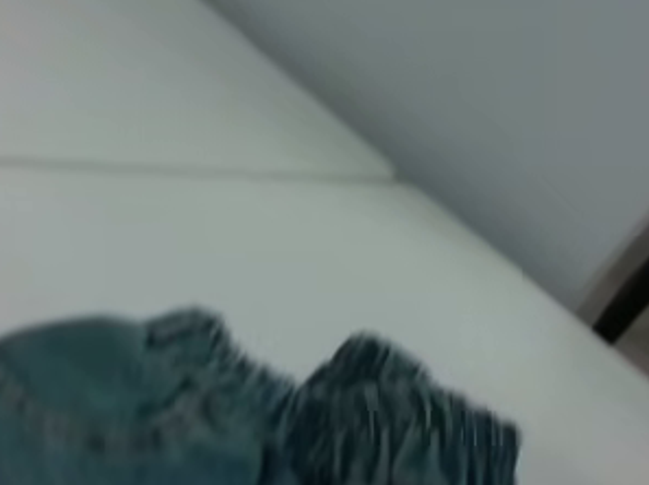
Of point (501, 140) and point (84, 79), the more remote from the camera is point (501, 140).
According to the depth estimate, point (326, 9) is 1014 mm from the camera.
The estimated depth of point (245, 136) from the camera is 799 mm.
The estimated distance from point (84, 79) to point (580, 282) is 409 mm.
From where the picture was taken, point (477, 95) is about 970 mm away.
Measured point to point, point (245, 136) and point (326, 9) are 248 mm apart.
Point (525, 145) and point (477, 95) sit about 50 mm from each other.
